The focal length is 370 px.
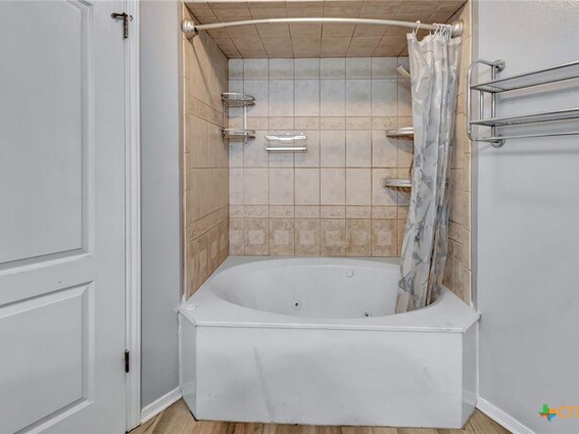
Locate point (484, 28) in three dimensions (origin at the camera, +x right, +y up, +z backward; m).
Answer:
(0.88, 0.85, -1.65)

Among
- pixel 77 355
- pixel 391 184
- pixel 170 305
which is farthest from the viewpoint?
pixel 391 184

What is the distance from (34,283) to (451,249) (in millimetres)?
1880

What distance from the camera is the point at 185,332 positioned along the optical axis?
1.76 m

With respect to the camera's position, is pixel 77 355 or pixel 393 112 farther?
pixel 393 112

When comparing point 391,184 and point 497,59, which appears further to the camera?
point 391,184

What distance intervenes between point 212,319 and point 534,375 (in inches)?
52.9

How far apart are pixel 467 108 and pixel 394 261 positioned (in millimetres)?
1203

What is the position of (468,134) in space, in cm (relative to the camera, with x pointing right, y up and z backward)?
(81, 37, -166)

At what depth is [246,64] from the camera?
269cm

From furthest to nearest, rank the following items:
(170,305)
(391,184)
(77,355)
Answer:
(391,184)
(170,305)
(77,355)

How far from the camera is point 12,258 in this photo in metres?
1.19

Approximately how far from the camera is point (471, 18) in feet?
5.71

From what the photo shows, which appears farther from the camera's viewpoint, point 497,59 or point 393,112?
point 393,112

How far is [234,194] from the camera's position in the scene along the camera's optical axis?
2768 mm

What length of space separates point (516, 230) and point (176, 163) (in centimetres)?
155

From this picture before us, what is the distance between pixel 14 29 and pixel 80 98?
27 centimetres

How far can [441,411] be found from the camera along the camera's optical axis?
1563 millimetres

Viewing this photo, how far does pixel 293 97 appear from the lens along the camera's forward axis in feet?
8.79

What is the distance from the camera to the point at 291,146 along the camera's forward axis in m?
2.67

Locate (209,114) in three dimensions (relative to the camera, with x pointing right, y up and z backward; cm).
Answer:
(-48, 62, -226)

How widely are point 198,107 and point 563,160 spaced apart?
1711 mm

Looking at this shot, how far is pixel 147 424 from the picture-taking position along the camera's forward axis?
163 centimetres
